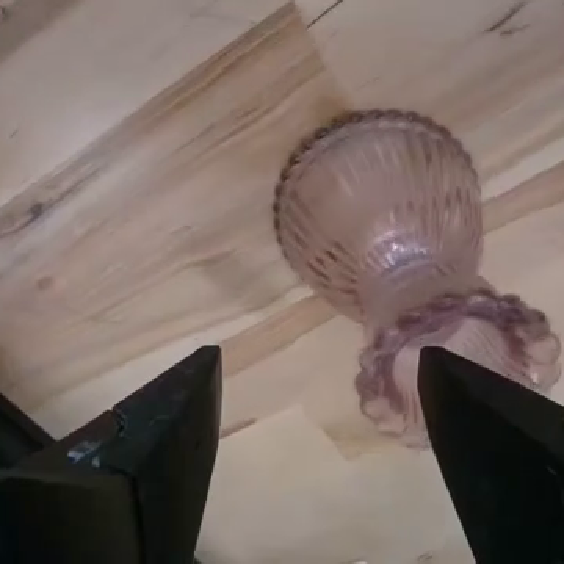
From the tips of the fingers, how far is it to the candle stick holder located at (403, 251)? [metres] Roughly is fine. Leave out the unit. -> 0.05
